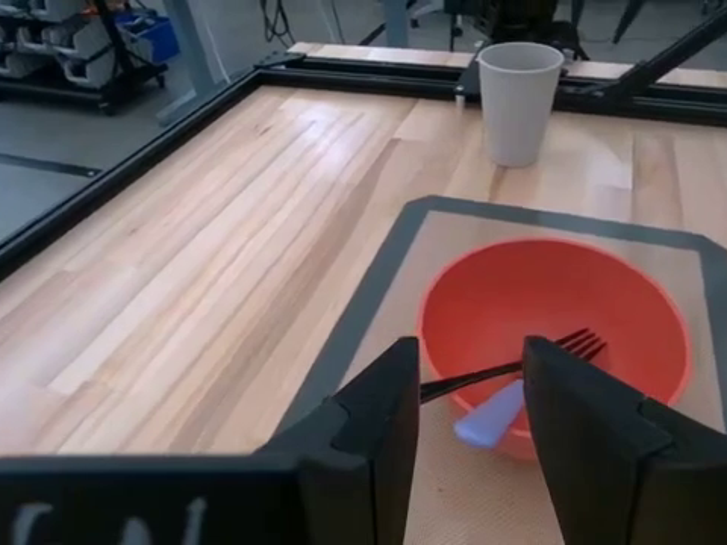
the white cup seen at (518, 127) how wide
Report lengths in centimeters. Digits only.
6.9
